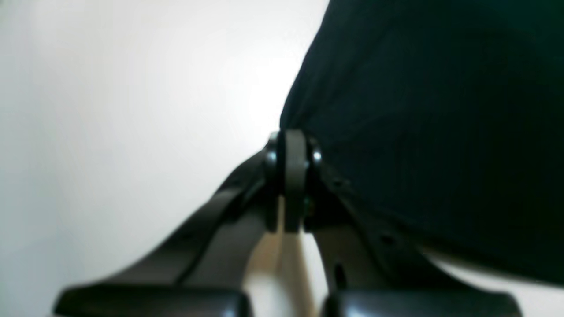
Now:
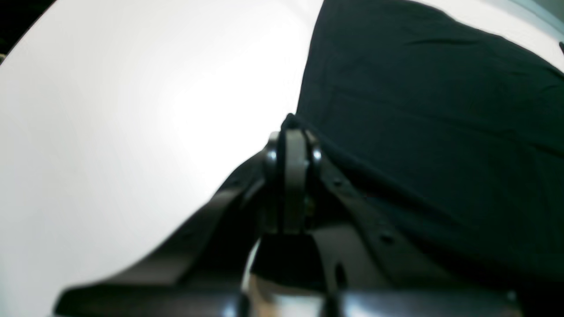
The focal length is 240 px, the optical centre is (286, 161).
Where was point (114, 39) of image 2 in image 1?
out of view
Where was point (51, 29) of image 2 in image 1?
out of view
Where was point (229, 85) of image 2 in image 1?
out of view
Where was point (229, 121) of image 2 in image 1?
out of view
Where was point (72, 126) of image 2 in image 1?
out of view
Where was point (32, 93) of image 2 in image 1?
out of view
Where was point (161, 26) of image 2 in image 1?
out of view
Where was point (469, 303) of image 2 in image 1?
on the gripper
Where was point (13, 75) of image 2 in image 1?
out of view
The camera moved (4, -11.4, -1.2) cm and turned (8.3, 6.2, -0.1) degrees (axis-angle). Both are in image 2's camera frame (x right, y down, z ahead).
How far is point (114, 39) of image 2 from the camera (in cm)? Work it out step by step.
In image 1: out of view, so can't triangulate
Depth: about 24.6 cm
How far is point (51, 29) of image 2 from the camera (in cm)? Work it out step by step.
In image 1: out of view, so can't triangulate
Depth: about 24.0 cm
